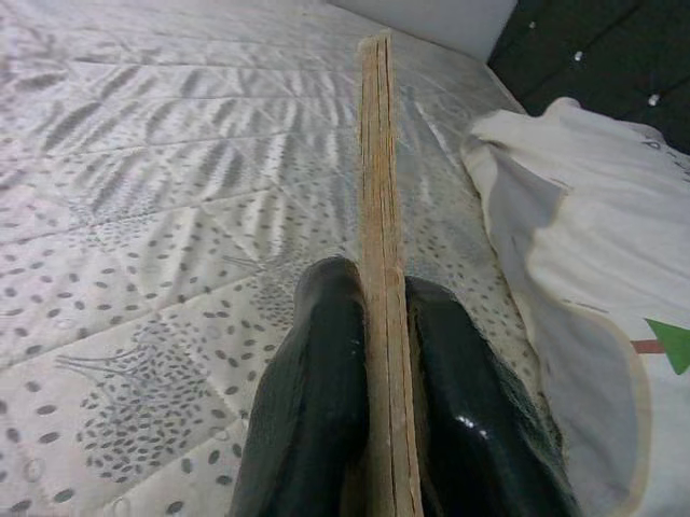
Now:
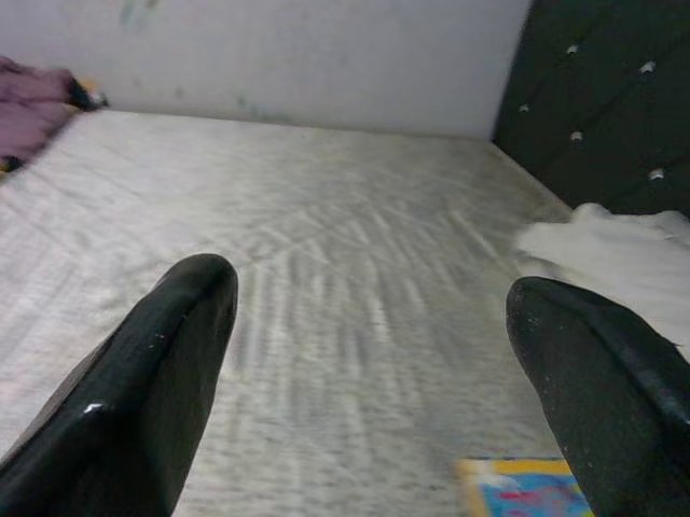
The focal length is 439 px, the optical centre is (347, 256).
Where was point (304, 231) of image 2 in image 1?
[228, 59]
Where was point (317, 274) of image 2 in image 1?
[219, 96]
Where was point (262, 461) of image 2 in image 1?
[16, 234]
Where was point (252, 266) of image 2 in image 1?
[138, 64]
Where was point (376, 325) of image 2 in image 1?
[265, 158]
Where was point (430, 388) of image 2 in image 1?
[302, 231]
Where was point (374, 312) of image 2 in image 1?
[271, 148]
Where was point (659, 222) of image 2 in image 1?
[639, 128]
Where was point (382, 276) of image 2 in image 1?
[300, 122]
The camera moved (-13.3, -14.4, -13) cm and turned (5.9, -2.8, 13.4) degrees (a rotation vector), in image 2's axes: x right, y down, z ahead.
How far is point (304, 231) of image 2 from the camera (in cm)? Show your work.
Match in image 1: (228, 59)
Lens distortion: small
Corrected for the turn = (228, 59) rotated by (-5.9, 2.8, -13.4) degrees = (219, 141)
Disparity in y = 141 - 231 = -90 px
Pixels from centre = 141 - 256 = -115 px
Depth = (focal length * move down - pixels from centre * move ahead) / disparity = (439 * (-14.4) - (-115) * (-13)) / (-90) = (-6321.6 - 1495) / (-90) = -7816.6 / (-90) = 86.9 cm
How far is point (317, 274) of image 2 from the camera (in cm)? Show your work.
Match in image 1: (219, 96)
Lens distortion: small
Corrected for the turn = (219, 96) rotated by (-5.9, 2.8, -13.4) degrees = (218, 177)
Disparity in x = 218 - 317 = -99 px
Pixels from centre = 218 - 347 = -129 px
Depth = (focal length * move right - pixels from centre * move ahead) / disparity = (439 * (-13.3) - (-129) * (-13)) / (-99) = (-5838.7 - 1677) / (-99) = -7515.7 / (-99) = 75.9 cm
